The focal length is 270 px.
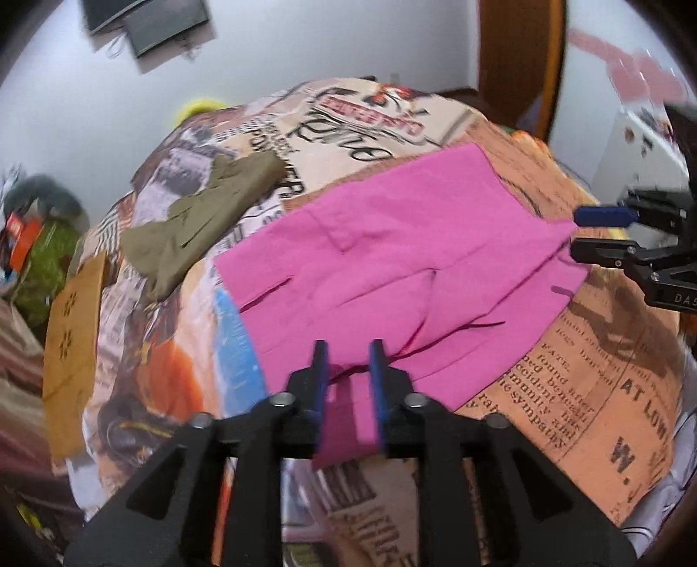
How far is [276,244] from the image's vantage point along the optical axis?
22.2 cm

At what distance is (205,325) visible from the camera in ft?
0.77

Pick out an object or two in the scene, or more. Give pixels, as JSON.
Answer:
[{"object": "printed bedspread", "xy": [610, 371]}, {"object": "brown cardboard sheet", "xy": [73, 344]}]

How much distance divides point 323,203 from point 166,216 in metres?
0.40

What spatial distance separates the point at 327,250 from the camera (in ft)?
0.73

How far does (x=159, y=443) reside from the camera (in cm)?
19.6

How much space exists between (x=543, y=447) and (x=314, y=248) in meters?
0.22

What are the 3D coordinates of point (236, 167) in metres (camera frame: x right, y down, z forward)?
(-0.192, -0.194, 0.394)

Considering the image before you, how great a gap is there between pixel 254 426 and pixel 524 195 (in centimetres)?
39.8

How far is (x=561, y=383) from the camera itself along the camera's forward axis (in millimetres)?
121

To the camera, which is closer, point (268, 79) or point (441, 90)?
point (268, 79)

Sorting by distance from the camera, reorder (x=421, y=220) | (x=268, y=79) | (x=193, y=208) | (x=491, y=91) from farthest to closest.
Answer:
(x=491, y=91)
(x=268, y=79)
(x=193, y=208)
(x=421, y=220)

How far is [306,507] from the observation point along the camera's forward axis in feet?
0.38

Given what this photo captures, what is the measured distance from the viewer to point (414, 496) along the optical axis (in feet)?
0.34

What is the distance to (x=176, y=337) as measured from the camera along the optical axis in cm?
24.3

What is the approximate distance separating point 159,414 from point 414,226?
0.34 meters

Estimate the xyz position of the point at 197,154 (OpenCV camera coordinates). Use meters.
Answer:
(-0.354, -0.297, 0.499)

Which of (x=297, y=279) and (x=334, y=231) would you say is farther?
(x=334, y=231)
